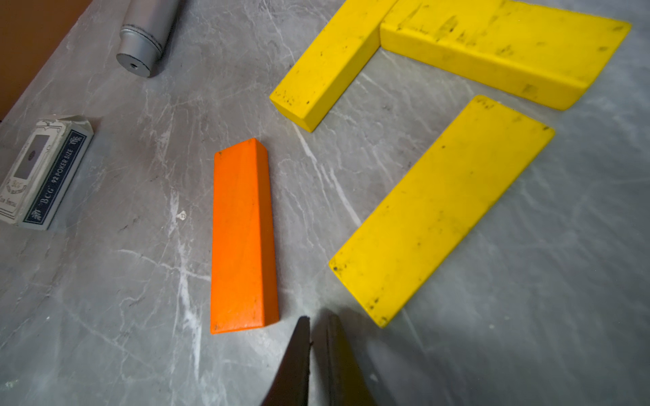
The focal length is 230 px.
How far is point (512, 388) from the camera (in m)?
0.075
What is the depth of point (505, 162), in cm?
8.3
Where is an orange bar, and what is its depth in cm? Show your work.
Location: (243, 239)
Opposite edges: (232, 146), (245, 330)
Apparent span = √((245 − 232)² + (330 − 146)²) = 184 px
Actual span ≈ 8.9 cm
Distance = focal length × actual span ÷ apparent span = 230 × 8.9 ÷ 184 = 11.1 cm
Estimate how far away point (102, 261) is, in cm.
16.1
